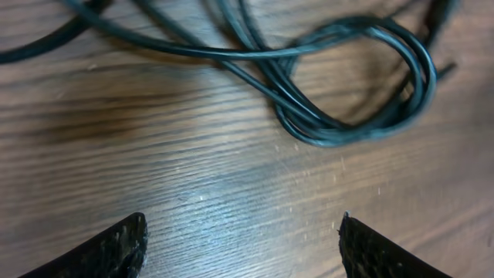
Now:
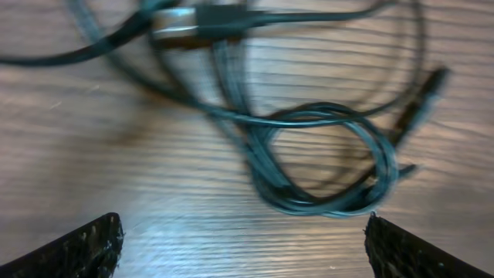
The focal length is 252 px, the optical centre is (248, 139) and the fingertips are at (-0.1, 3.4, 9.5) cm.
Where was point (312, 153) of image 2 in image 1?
[337, 79]
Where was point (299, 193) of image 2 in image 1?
[333, 123]
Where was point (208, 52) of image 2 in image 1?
out of view
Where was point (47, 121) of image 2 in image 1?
[58, 114]
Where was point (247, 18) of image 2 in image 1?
out of view
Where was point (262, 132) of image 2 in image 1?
[280, 67]
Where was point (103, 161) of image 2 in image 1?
[125, 140]
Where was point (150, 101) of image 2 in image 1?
[154, 65]
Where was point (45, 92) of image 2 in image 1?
[46, 83]
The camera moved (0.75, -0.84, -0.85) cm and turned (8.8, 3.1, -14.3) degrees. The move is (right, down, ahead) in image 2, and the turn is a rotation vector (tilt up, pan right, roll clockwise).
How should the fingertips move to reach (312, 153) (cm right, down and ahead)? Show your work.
In image 1: (337, 79)
Lens distortion: small
Without the rotation = (337, 79) rotated by (-8.8, -3.1, 14.3) degrees = (327, 140)
Shift in x = 327 - 312 = 15 px
Pixels from centre = 327 - 248 = 79 px
Depth = (focal length * move right - pixels from centre * move ahead) / shift = (252 * 0.75 - 79 * (-0.85)) / 15 = (189 - (-67.15)) / 15 = 256.15 / 15 = 17.1 cm
Right of the camera = (x - centre x) * depth / focal length = (312 - 248) * 17.1 / 252 = 4.3 cm
Down from the camera = (y - centre y) * depth / focal length = (153 - 139) * 17.1 / 252 = 1.0 cm
From the fingertips = (right, down, depth) - fingertips = (4.3, 1.0, 17.1) - (-0.1, 3.4, 9.5) = (4.4, -2.4, 7.6) cm
Is that point where the fingertips would close? no
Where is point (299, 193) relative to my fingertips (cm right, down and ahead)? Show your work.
In image 1: (333, 123)
Lens distortion: small
Without the rotation = (333, 123) rotated by (-8.8, -3.1, 14.3) degrees = (315, 181)
Shift in x = 315 - 299 = 16 px
Pixels from centre = 315 - 248 = 67 px
Depth = (focal length * move right - pixels from centre * move ahead) / shift = (252 * 0.75 - 67 * (-0.85)) / 16 = (189 - (-56.95)) / 16 = 245.95 / 16 = 15.4 cm
Right of the camera = (x - centre x) * depth / focal length = (299 - 248) * 15.4 / 252 = 3.1 cm
Down from the camera = (y - centre y) * depth / focal length = (193 - 139) * 15.4 / 252 = 3.3 cm
From the fingertips = (right, down, depth) - fingertips = (3.1, 3.3, 15.4) - (-0.1, 3.4, 9.5) = (3.2, -0.1, 5.9) cm
Is that point where the fingertips would close? no
